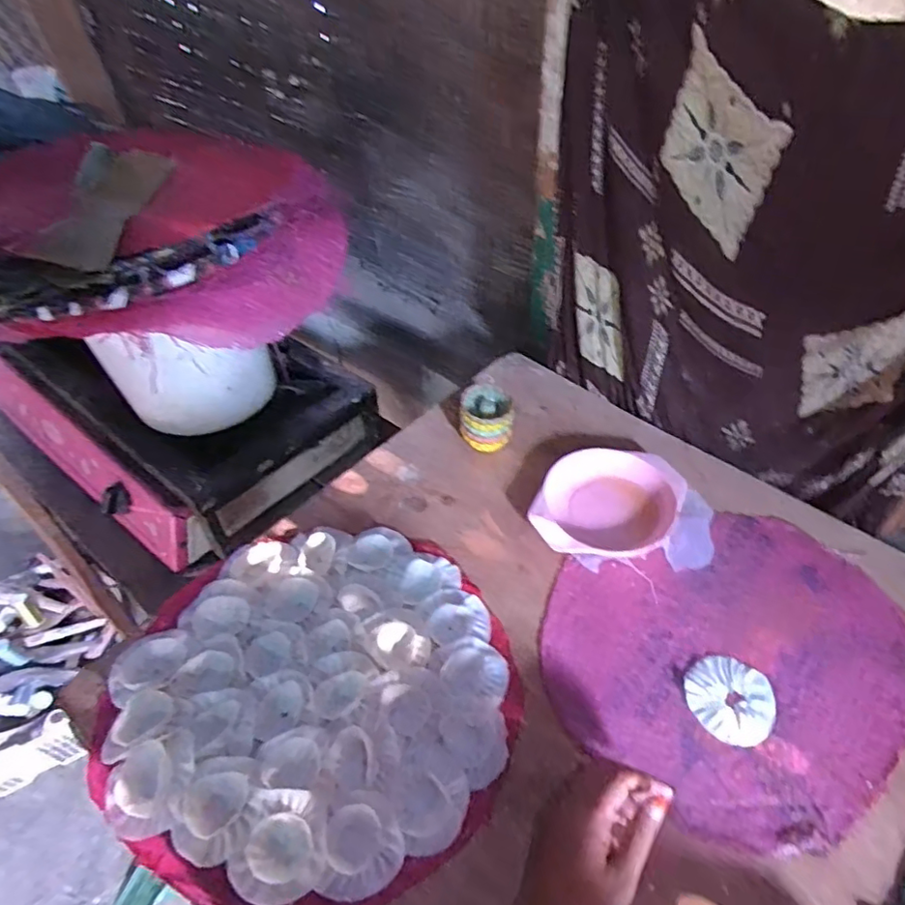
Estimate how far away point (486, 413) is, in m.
0.70
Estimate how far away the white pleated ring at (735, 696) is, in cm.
54.3
